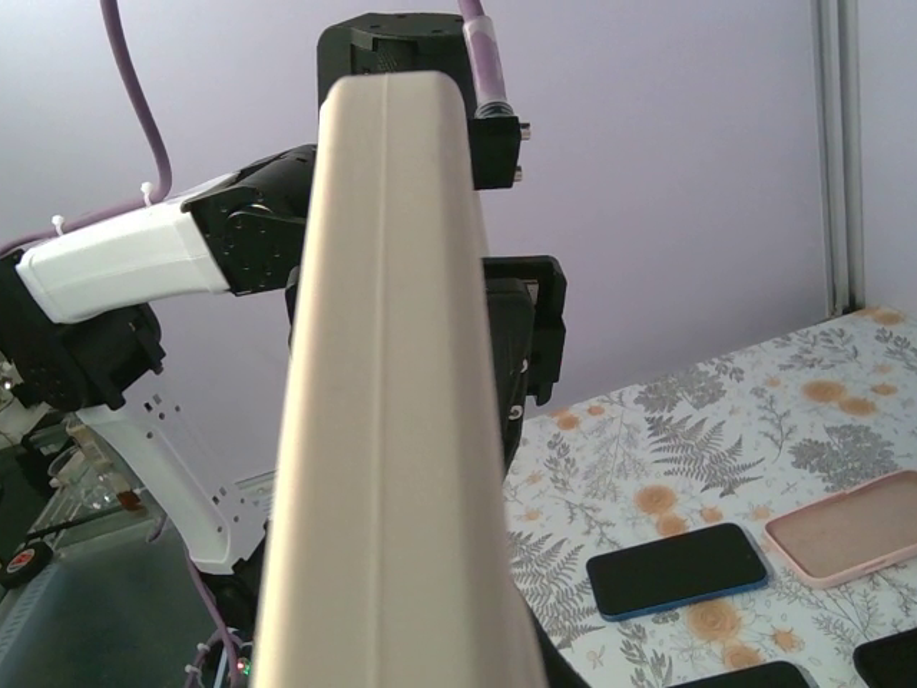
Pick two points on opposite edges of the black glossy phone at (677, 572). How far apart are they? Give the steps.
Physical span ≈ 6.5 cm
Edges: (669, 538), (685, 604)
Span in the image = √((685 − 669)² + (604 − 538)²) = 68 px
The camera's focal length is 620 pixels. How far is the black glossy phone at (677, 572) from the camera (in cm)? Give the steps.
Depth = focal length × physical span / span in the image = 620 × 6.5 / 68 = 59.3 cm
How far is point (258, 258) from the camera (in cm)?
31.6
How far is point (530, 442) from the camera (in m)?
0.792
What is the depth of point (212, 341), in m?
0.837
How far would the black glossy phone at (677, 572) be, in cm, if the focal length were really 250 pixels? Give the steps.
Depth = focal length × physical span / span in the image = 250 × 6.5 / 68 = 23.9 cm
